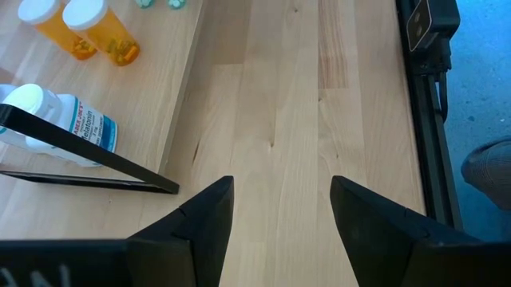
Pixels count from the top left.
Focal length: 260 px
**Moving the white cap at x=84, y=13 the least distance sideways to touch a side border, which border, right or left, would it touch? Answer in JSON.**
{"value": "left"}

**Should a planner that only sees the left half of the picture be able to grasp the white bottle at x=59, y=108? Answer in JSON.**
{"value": "yes"}

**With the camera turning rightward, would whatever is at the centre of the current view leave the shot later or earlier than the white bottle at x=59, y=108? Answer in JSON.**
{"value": "later"}

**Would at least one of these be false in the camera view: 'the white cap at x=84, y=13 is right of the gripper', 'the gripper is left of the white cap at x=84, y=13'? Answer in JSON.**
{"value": "yes"}

